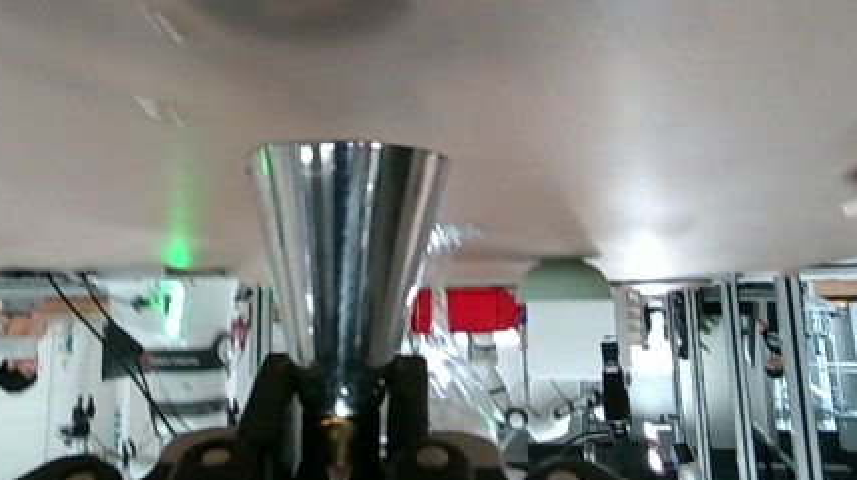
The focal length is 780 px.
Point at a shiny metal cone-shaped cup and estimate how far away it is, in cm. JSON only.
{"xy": [347, 206], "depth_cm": 13.2}
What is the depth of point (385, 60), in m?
0.18
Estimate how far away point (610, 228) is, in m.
0.60
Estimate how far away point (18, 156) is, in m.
0.28
